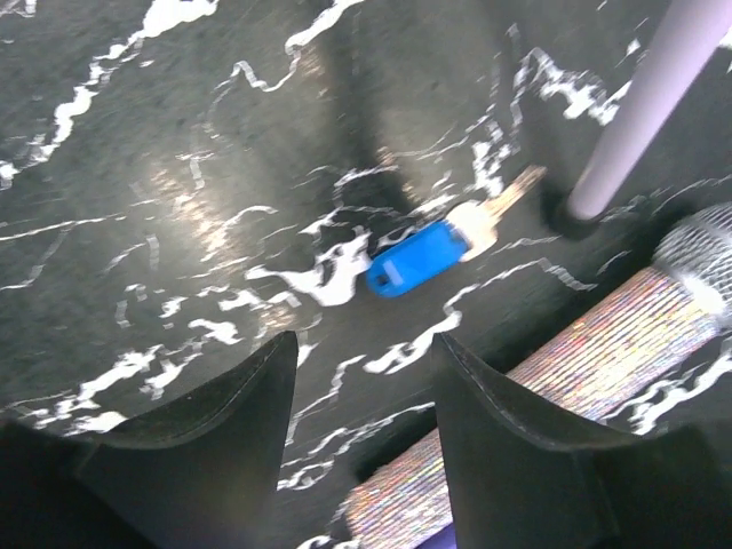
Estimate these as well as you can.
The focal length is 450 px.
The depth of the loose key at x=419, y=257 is 8.1 in.
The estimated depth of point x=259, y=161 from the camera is 7.6 in.
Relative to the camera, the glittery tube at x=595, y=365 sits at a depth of 7.5 in.
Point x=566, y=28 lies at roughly 7.2 in from the camera.
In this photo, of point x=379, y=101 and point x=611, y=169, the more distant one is point x=379, y=101.
